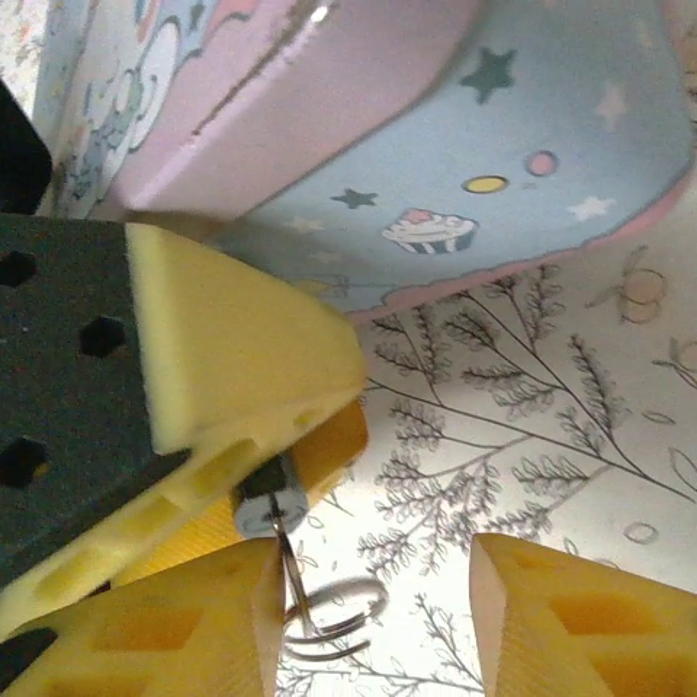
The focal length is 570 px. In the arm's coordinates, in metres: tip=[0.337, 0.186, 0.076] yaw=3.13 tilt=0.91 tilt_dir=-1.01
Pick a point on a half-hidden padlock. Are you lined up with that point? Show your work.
Half-hidden padlock: pixel (267, 506)
Where the gripper would land if it went straight down: (518, 544)
Gap right in the image ~ -0.015 m
Gap up in the image ~ 0.010 m
Image right, in the arm's axes = (cos(yaw), sin(yaw)) = (cos(3.13), sin(3.13)) = (-1.000, 0.012)
Image up, in the arm's axes = (-sin(yaw), cos(yaw)) = (-0.012, -1.000)
Move = gap right * image right + gap up * image up = -0.015 * (-1.000, 0.012) + 0.010 * (-0.012, -1.000) = (0.015, -0.010) m
Target = tip + move = (0.337, 0.186) + (0.015, -0.010) = (0.352, 0.176) m
Distance to move = sqrt(0.015**2 + (-0.010)**2) = 0.018 m
Lined up (within 0.02 m)? 0.018 < 0.02, so yes
